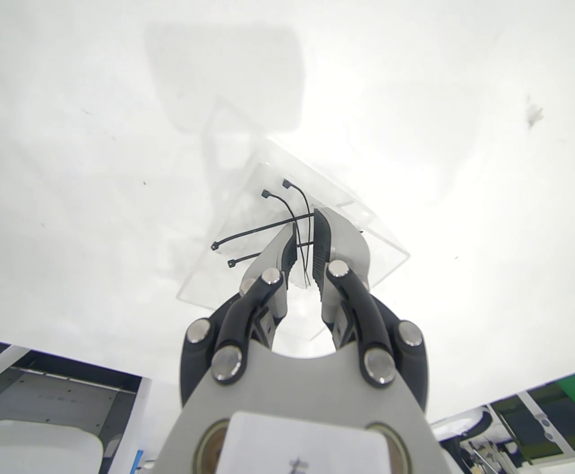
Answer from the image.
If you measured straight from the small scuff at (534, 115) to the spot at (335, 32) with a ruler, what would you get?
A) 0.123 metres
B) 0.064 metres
A) 0.123 metres

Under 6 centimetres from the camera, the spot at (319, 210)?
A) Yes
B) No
B) No

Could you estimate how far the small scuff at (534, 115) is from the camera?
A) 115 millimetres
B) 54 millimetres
A) 115 millimetres

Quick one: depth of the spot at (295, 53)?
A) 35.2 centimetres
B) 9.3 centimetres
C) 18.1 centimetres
B) 9.3 centimetres

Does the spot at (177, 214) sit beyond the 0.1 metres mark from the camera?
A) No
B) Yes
B) Yes

